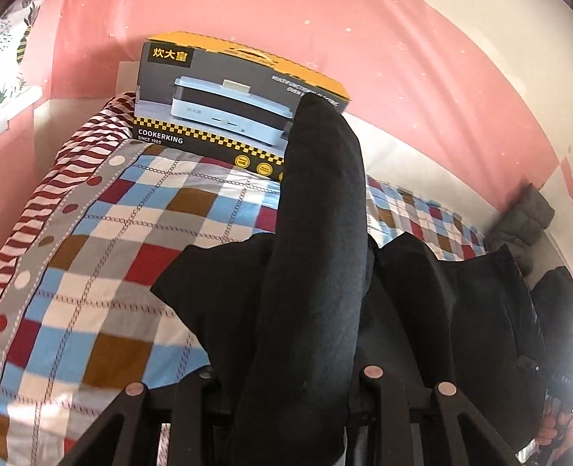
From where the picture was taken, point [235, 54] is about 0.361 m away.
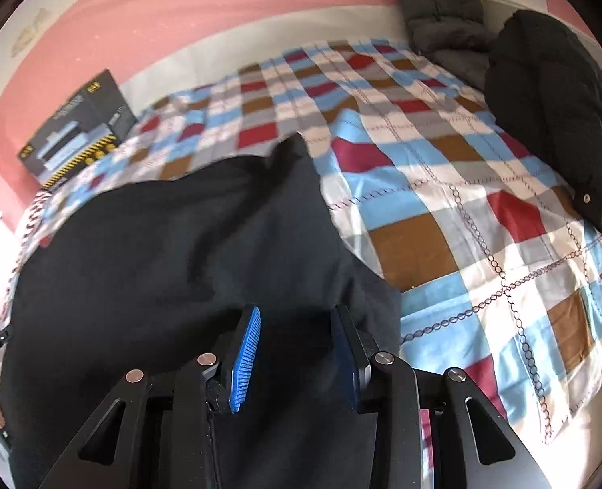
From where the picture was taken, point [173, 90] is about 0.620 m away.
